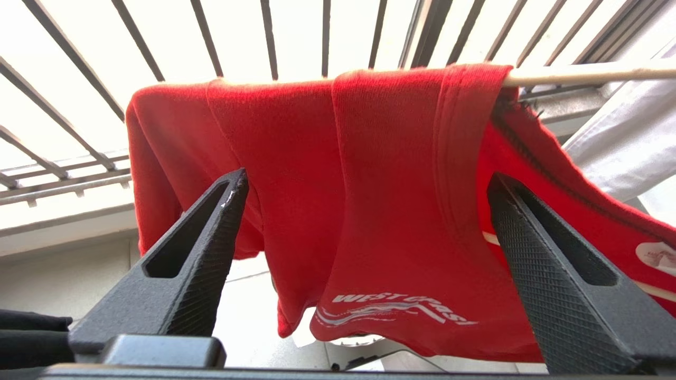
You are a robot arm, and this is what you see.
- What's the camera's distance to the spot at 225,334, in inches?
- Around 45.7 in.
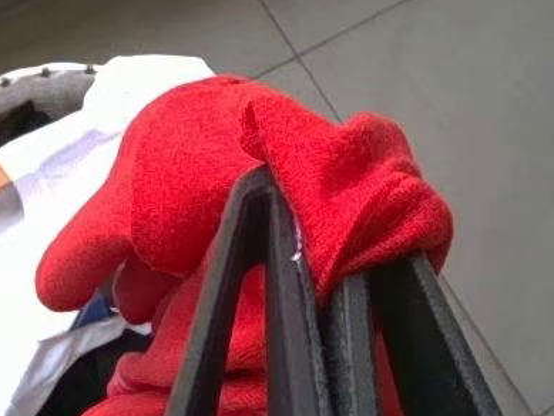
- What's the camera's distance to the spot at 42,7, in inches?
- Around 49.6 in.
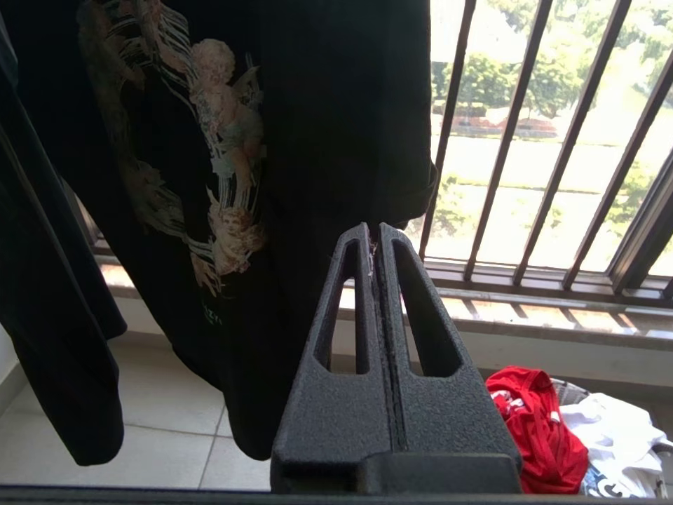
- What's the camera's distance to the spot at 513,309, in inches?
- Around 49.0 in.
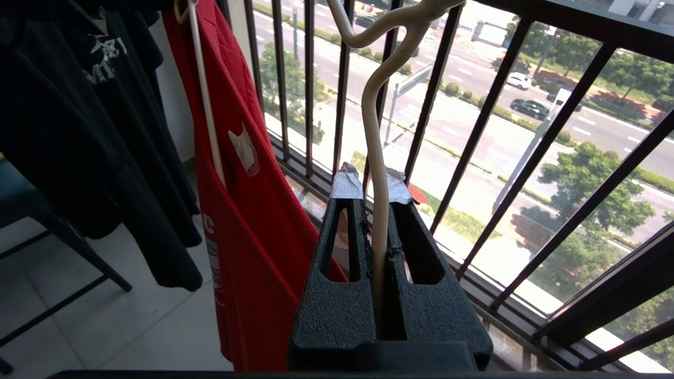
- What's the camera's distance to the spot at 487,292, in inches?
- Around 41.6 in.
